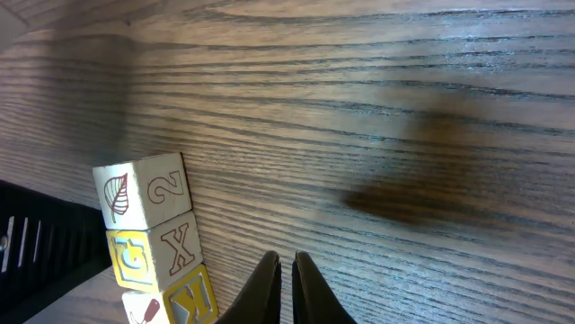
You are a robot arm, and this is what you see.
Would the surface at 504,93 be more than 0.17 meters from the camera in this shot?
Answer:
No
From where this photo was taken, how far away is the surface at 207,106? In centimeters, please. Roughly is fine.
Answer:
14 centimeters
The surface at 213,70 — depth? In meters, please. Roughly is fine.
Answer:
0.13 meters
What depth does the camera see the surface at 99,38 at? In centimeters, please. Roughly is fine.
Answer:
16 centimeters
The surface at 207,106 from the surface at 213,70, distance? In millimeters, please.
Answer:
17 millimeters
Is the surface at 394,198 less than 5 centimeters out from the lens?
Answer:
No
